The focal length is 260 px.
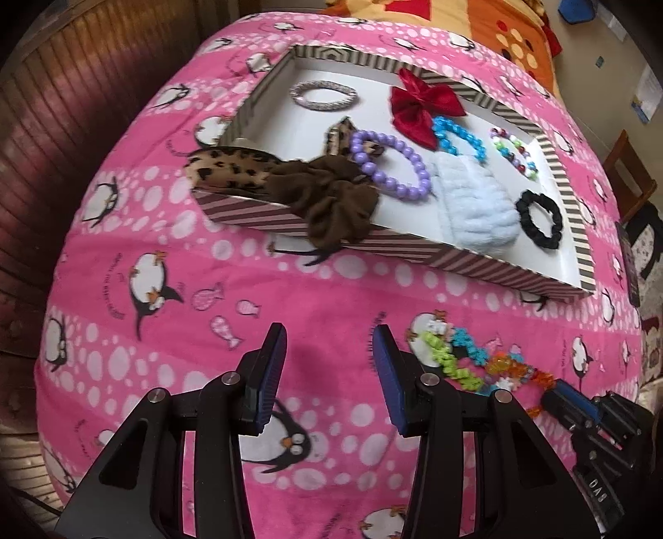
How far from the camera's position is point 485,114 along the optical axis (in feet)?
0.74

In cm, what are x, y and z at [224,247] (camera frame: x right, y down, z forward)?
(-6.7, -1.6, 15.6)

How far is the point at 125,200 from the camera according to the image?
0.16m

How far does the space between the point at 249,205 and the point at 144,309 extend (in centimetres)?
10.0

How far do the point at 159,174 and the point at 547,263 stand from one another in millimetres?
355

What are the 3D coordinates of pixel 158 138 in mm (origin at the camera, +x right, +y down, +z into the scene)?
(-158, -124, 175)

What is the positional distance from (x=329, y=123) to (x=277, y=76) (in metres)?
0.08

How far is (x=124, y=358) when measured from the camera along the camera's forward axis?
12.2 cm

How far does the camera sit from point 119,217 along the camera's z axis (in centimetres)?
15.2

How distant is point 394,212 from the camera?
17.3 centimetres

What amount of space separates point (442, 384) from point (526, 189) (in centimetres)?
23.0

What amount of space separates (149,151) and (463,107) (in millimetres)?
344

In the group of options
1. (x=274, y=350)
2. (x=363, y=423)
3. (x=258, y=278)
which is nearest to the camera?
(x=274, y=350)

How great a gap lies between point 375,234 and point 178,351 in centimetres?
13.4

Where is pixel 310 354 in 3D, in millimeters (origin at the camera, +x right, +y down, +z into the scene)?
(-10, 47, 140)

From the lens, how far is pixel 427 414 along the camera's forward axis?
6.6cm

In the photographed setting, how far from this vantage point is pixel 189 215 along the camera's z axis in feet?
0.52

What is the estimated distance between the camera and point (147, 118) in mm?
182

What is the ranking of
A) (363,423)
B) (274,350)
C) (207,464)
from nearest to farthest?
(207,464) < (274,350) < (363,423)

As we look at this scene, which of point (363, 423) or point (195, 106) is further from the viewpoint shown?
point (195, 106)

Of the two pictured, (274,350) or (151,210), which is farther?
(151,210)

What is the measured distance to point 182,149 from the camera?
0.17 m

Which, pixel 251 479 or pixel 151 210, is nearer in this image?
pixel 251 479
